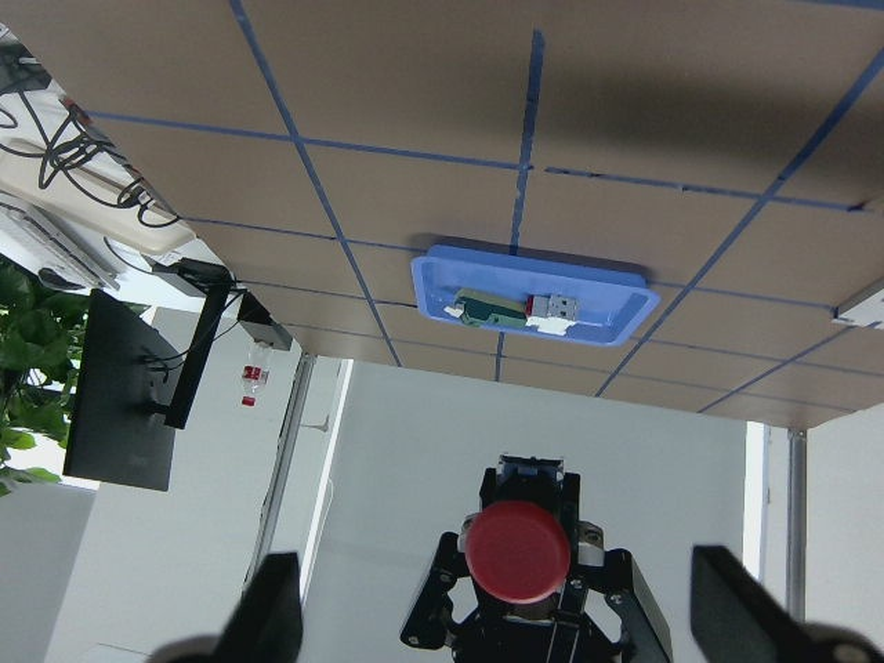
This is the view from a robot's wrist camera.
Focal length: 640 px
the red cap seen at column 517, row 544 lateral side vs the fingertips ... Right.
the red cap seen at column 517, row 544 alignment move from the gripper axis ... Right 1.8 cm and down 4.3 cm.
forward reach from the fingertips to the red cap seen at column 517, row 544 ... 10.3 cm.
